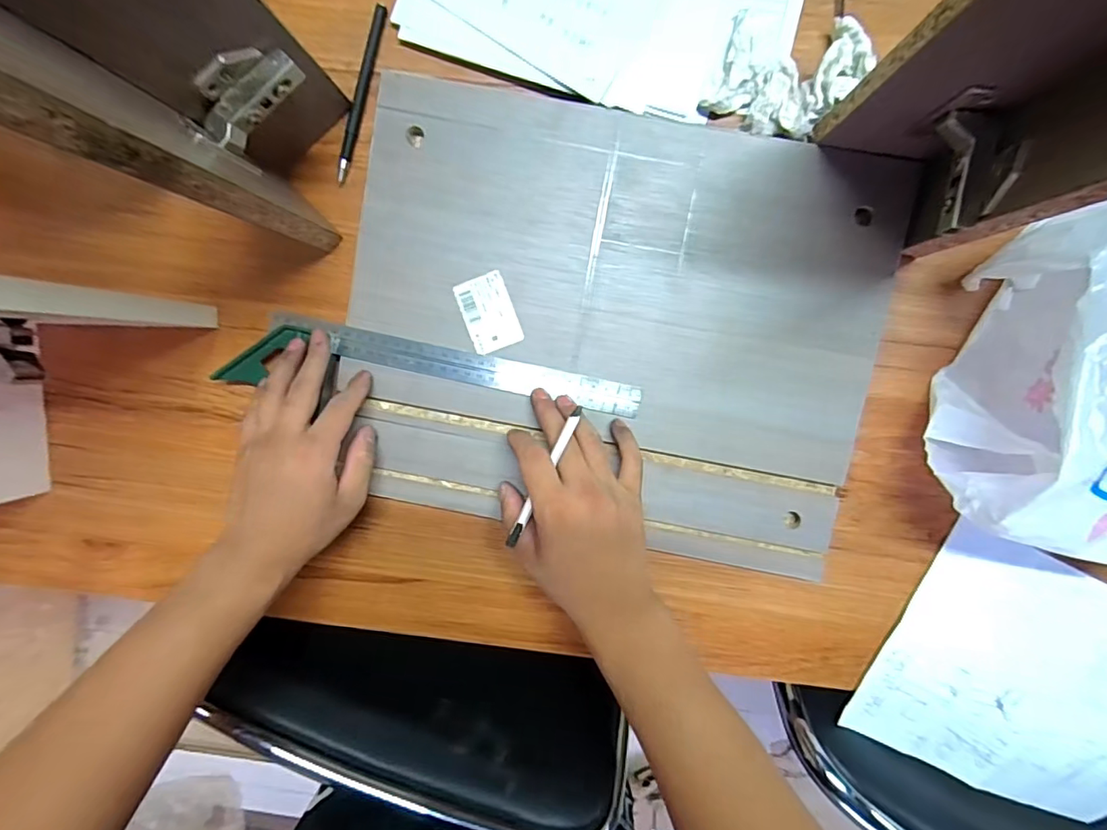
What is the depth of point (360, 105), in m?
0.421
